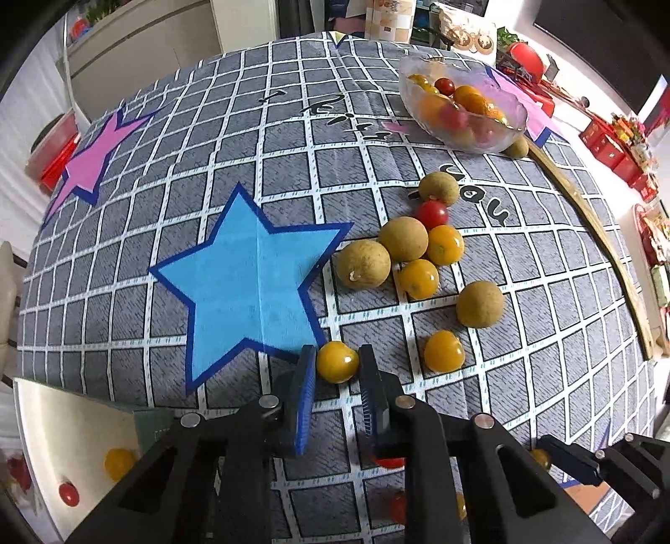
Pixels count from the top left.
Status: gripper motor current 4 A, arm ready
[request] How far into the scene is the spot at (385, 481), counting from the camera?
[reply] The camera is 106 millimeters from the spot at (385, 481).
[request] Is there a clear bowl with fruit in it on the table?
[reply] Yes, a clear bowl holding small fruit is on the table.
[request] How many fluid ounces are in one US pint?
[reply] 16 fluid ounces
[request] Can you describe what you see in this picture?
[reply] A black gripper reaches over a table with a grey checked cloth, where small round fruits and tomatoes lie near star-shaped cutouts and a clear bowl.
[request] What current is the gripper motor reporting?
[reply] 4 A
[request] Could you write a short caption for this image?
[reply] A robot gripper picks among small fruits and tomatoes on a checked tablecloth.
